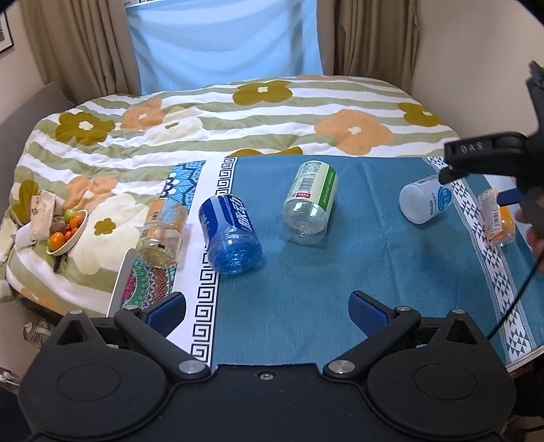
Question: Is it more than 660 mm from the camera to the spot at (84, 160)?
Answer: Yes.

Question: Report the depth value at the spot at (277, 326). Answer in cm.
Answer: 28.6

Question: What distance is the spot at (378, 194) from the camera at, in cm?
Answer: 39.3

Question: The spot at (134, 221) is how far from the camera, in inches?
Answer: 25.5

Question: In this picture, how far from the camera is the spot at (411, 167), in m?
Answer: 0.434

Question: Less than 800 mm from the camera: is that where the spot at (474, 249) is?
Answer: Yes.

